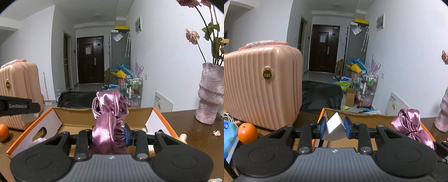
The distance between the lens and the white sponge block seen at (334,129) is 0.13 metres.
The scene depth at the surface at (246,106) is 0.22 metres.
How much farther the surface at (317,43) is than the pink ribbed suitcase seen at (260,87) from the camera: 3.87 metres.
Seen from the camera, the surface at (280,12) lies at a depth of 1.70 metres.
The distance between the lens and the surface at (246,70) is 0.18 metres.
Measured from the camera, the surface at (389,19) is 1.24 metres away.
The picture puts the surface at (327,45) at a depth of 4.12 metres.
